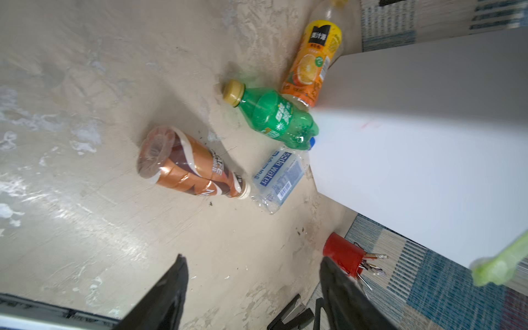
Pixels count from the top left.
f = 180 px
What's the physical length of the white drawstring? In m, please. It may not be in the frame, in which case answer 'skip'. skip
